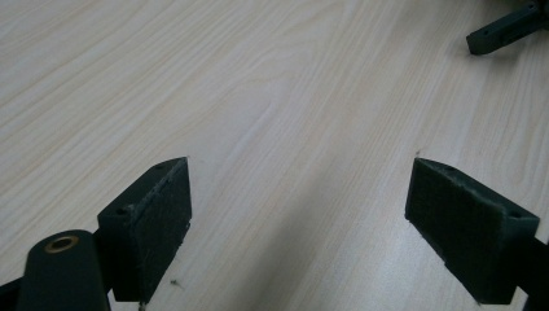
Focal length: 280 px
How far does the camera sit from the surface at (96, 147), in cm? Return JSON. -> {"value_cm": 16.8}
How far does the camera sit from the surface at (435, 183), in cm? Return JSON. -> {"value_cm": 8.2}
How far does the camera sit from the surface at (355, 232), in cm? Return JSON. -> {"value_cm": 15.4}
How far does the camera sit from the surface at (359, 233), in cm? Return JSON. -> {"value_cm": 15.3}
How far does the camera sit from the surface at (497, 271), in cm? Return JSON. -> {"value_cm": 6.4}
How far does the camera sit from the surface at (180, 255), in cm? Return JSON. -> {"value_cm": 14.4}
